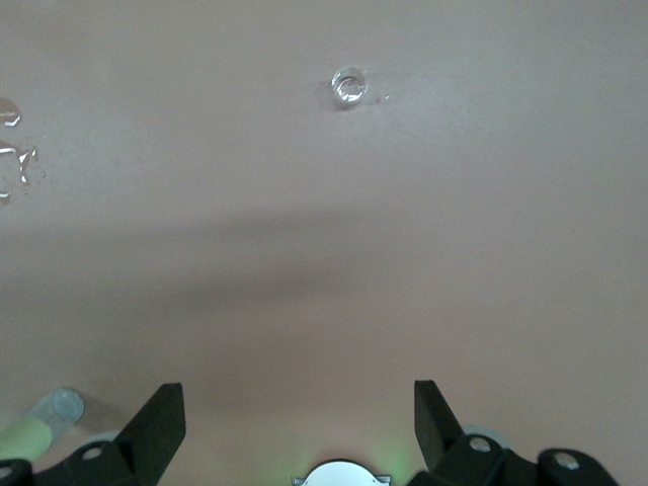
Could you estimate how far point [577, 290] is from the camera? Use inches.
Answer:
24.5in
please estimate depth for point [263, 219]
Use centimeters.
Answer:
63.4cm
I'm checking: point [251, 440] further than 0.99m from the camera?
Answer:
no
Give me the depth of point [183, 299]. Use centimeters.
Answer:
67.5cm
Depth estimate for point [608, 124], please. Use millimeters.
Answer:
566mm
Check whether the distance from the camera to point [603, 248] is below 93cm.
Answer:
yes
